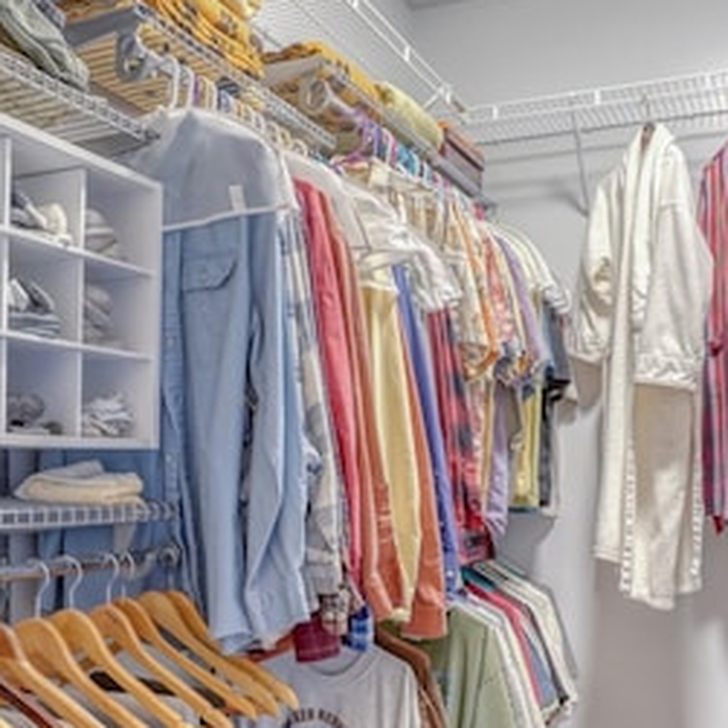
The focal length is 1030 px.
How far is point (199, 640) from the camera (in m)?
1.694
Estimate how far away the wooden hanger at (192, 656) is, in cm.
162.3
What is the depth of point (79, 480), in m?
1.637
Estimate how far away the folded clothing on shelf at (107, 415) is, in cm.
171.1
